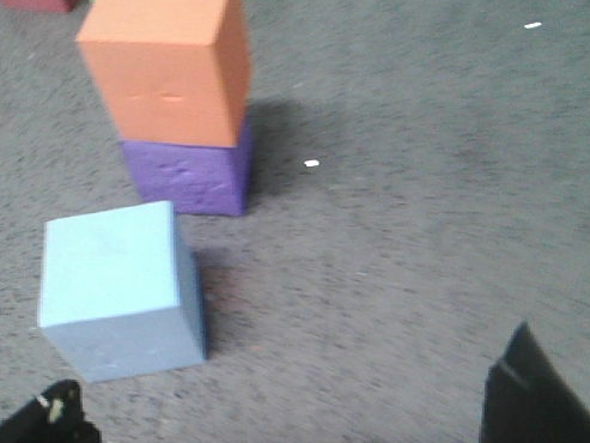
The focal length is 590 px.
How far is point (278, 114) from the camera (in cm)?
39.8
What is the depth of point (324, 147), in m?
0.38
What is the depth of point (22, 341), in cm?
31.4
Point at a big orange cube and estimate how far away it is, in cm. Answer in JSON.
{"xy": [164, 48], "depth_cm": 25.3}
